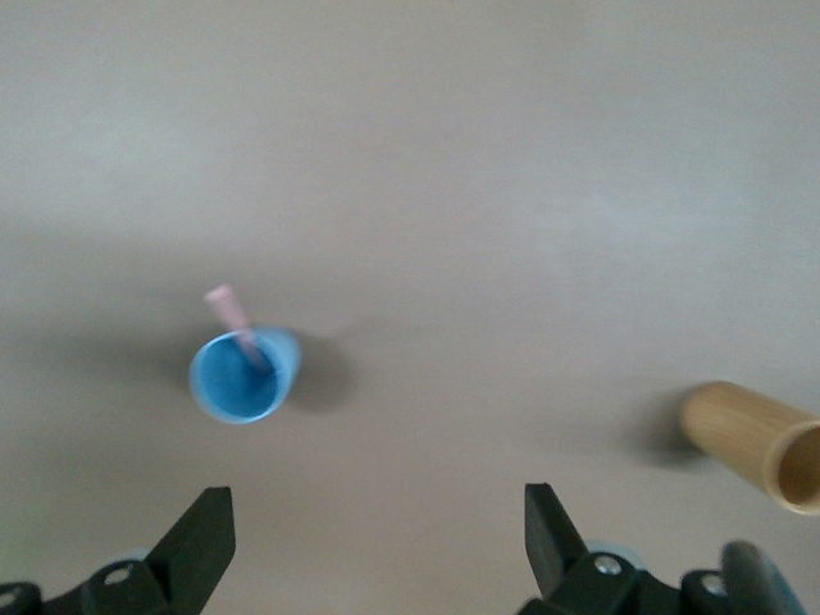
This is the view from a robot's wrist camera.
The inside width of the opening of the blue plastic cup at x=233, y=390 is 2.8 inches.
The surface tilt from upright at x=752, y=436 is 1 degree.
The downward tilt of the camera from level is 82 degrees.
